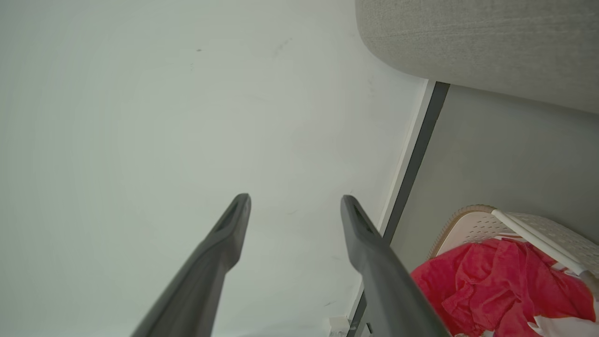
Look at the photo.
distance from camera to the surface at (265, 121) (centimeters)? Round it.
About 55 cm from the camera.

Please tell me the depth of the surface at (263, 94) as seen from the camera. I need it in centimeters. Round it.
It's roughly 52 cm from the lens.

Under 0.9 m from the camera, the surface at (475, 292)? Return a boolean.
true

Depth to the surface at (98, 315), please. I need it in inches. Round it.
I'd estimate 31 in.

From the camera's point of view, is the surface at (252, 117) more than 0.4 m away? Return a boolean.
true

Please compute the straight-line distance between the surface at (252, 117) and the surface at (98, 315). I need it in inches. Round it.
~36 in

